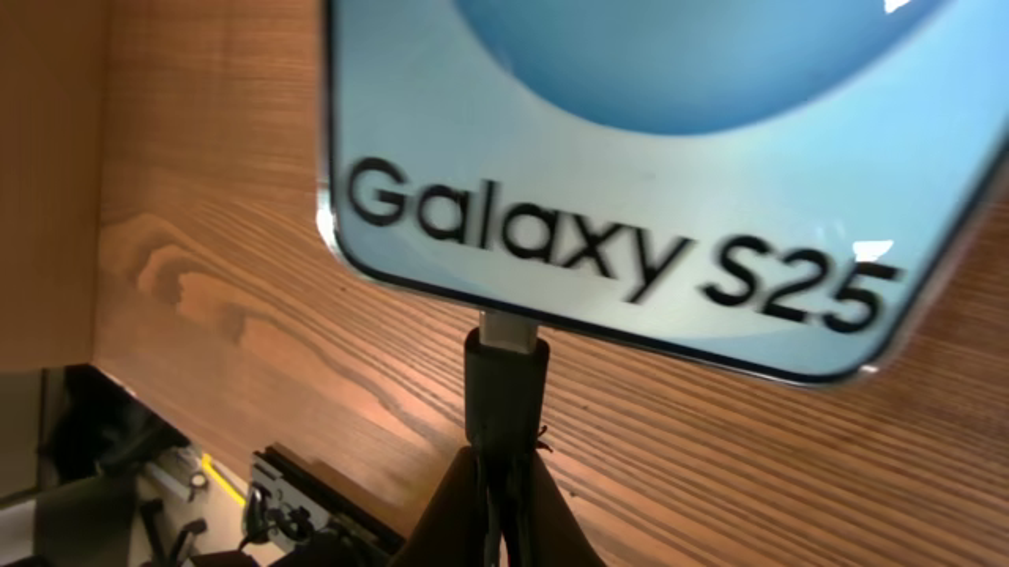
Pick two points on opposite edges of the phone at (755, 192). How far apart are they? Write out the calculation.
Physical span ≈ 6.8 cm
Opposite edges: (328, 192), (989, 192)
Span in the image = 989 − 328 = 661 px
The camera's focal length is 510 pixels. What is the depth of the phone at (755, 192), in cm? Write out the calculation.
Depth = focal length × physical span / span in the image = 510 × 6.8 / 661 = 5.2 cm
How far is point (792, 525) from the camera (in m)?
0.275
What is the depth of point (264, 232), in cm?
49.2
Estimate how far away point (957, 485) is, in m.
0.238
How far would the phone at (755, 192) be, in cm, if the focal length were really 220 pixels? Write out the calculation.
Depth = focal length × physical span / span in the image = 220 × 6.8 / 661 = 2.3 cm
